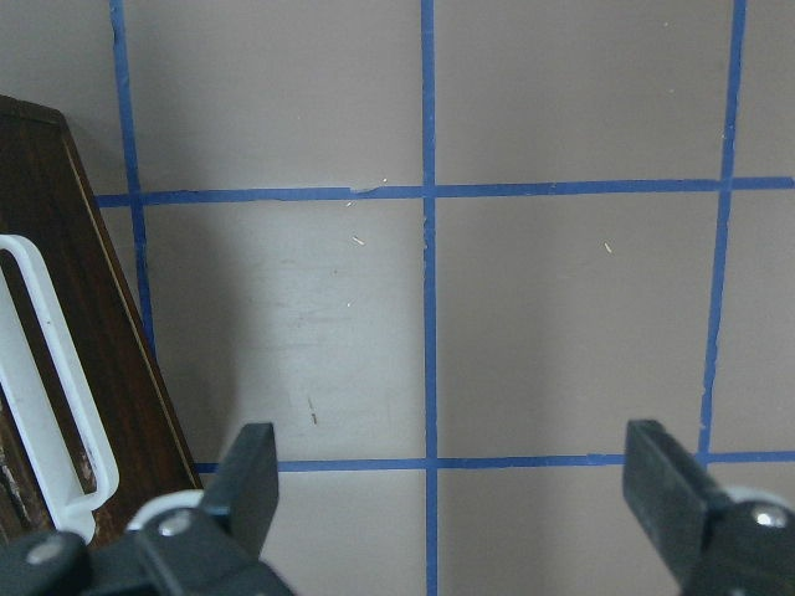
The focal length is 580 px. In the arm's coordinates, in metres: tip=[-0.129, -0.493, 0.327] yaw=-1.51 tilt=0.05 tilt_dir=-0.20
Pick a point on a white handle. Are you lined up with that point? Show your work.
White handle: pixel (70, 505)
Going straight down, the gripper lands at: (425, 281)
Offset right in the picture ≈ -0.206 m
Offset up in the picture ≈ -0.104 m
Picture right, in the arm's axes = (cos(yaw), sin(yaw)) = (cos(-1.51), sin(-1.51)) = (0.061, -0.998)
Picture up, in the arm's axes = (-sin(yaw), cos(yaw)) = (0.998, 0.061)
Move = offset right × picture right + offset up × picture up = -0.206 × (0.061, -0.998) + (-0.104) × (0.998, 0.061) = (-0.116, 0.199) m
Goal = tip + move = (-0.129, -0.493) + (-0.116, 0.199) = (-0.245, -0.294) m
Length of the move = √((-0.116)² + 0.199²) = 0.230 m
Lined up (within 0.02 m)? 0.230 ≥ 0.02, so no
